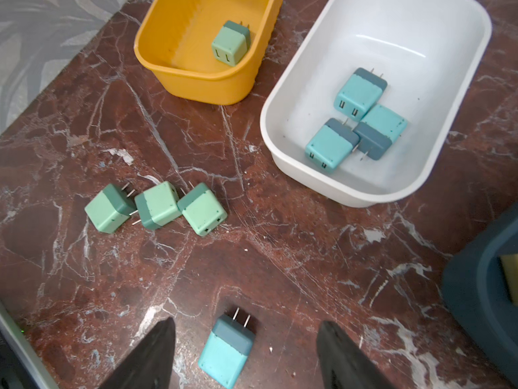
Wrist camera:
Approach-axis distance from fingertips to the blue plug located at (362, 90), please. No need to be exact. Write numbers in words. Twenty-three centimetres
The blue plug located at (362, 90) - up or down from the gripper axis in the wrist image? Up
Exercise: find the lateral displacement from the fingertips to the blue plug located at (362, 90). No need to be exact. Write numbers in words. Fourteen centimetres right
